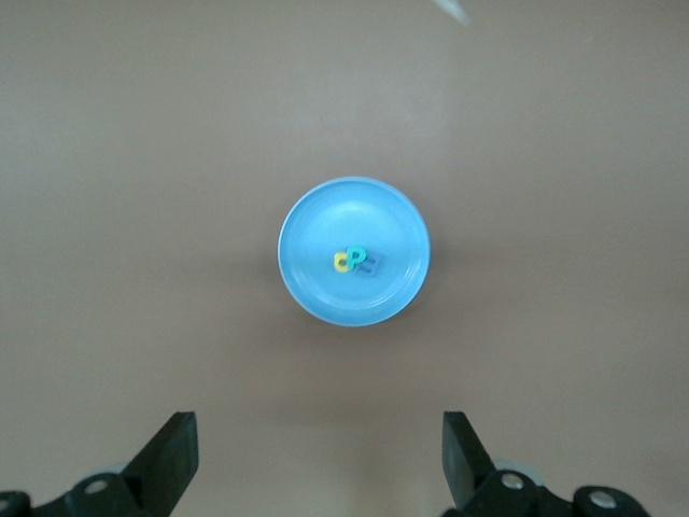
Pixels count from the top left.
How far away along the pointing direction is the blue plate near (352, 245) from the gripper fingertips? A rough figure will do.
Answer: Roughly 403 millimeters.
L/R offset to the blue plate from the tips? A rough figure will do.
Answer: It comes to 16 millimeters to the right.
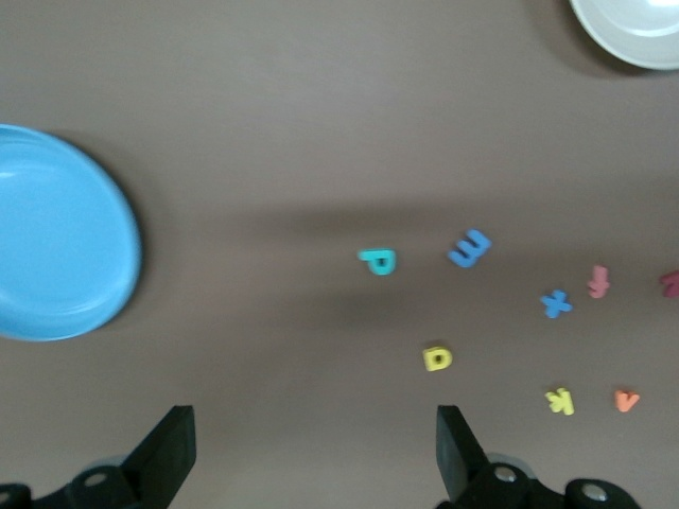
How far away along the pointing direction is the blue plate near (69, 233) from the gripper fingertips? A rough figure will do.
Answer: Roughly 227 millimeters.
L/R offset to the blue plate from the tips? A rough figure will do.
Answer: It comes to 248 millimeters to the left.
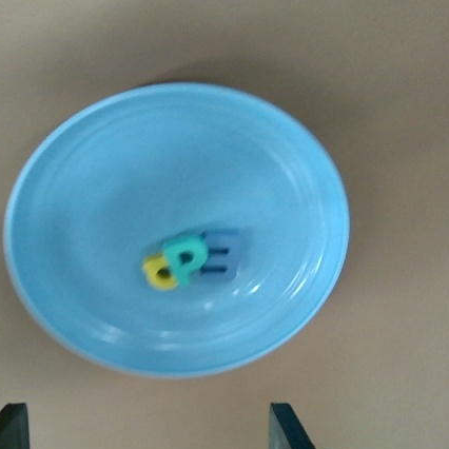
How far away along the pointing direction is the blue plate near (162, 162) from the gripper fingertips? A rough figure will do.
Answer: Roughly 73 millimeters.
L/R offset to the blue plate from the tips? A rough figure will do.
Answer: It comes to 3 millimeters to the right.
